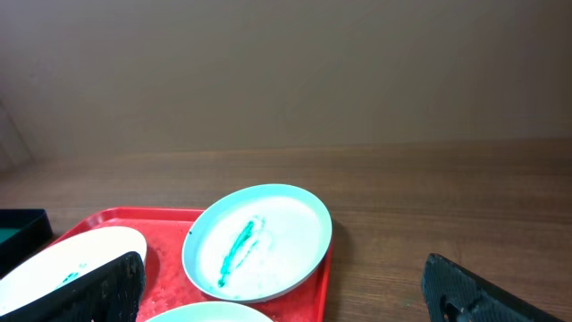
1. How far to the side of the end effector does the white plate near (256, 241) lie? Answer in centimetres. Leave out the unit. Use signs: + is right.
-3
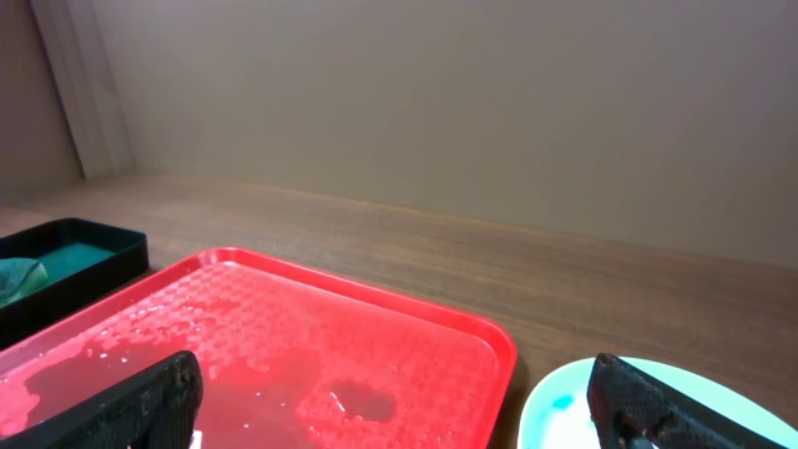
2. How far to the side of the end effector does the white plate near (557, 428) lie? Answer in centimetres. Leave out the unit. Use signs: + is right.
11
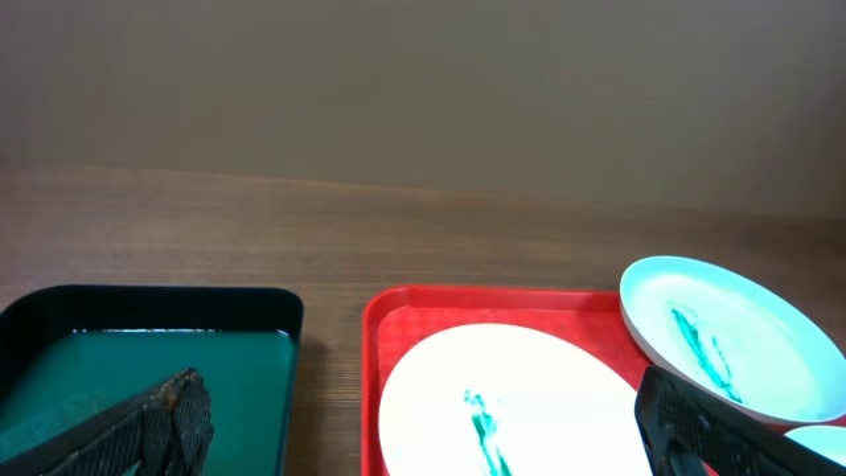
3. How far to the side of the end effector does the white plate near (504, 405) lie? Answer in centimetres. Leave out the unit. Count right as positive.
6
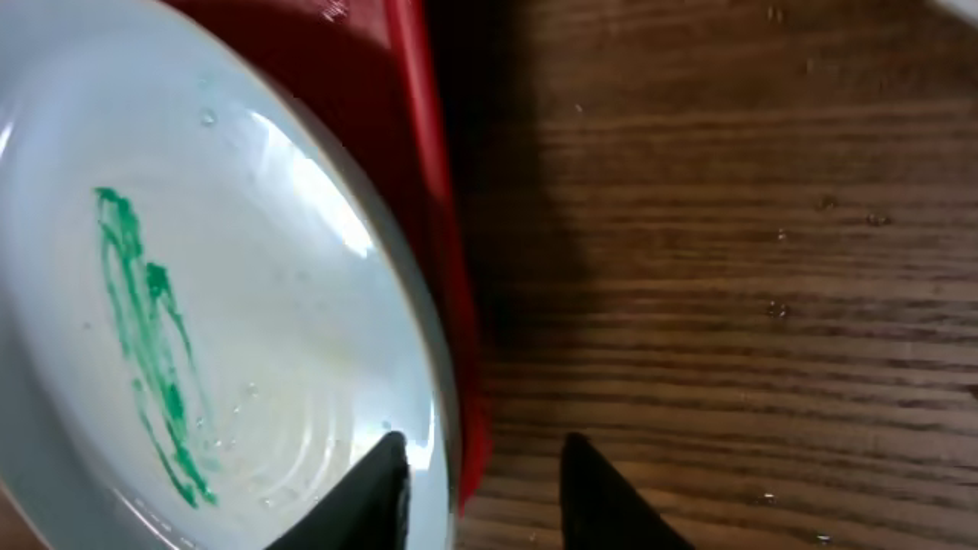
4. How far to the side of the end effector does the white plate near (222, 344) lie? Answer in centimetres. Leave out the unit. Positive means right.
-7
